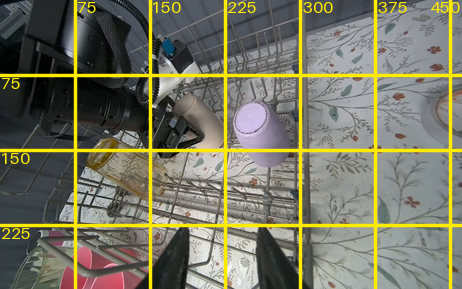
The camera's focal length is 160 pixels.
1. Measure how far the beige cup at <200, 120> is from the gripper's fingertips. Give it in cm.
22.3
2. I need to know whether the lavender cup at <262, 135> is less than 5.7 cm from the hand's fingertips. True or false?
False
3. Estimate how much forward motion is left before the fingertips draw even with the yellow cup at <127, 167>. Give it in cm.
19.3
